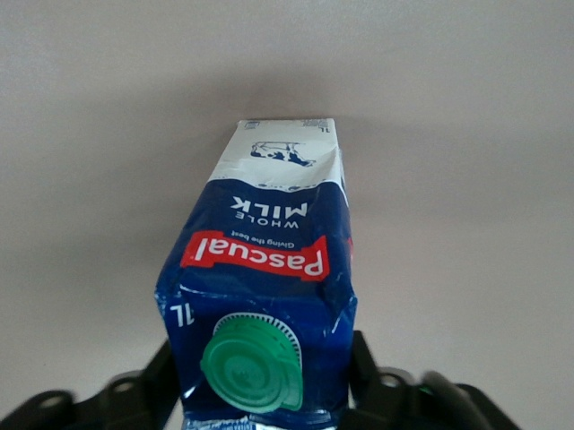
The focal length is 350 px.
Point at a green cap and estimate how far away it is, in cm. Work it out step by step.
Position in the image: (249, 362)
Edge pixels: (200, 363), (300, 363)
Apparent size = 300 - 200 = 100 px
Actual size ≈ 3.3 cm
Depth = focal length · actual size / apparent size = 350 · 3.3 / 100 = 11.6 cm
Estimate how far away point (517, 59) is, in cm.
24.6
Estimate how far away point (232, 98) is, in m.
0.26
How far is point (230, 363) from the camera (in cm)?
10.9
